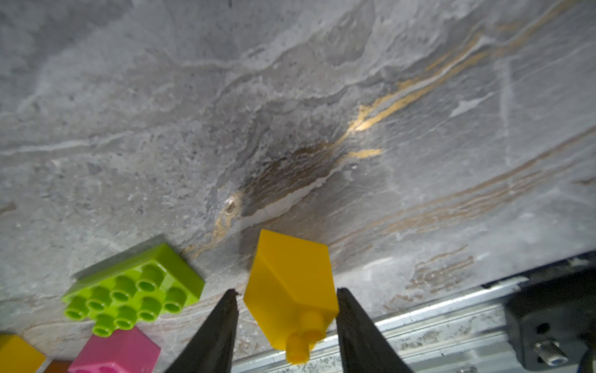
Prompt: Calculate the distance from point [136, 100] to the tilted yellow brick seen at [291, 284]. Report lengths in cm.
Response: 7.9cm.

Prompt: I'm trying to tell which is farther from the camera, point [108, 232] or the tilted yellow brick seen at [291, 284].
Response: Point [108, 232].

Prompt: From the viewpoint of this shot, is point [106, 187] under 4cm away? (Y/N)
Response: N.

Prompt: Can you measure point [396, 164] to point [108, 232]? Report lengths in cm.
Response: 12.8cm.

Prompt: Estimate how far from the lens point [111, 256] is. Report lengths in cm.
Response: 10.4cm.

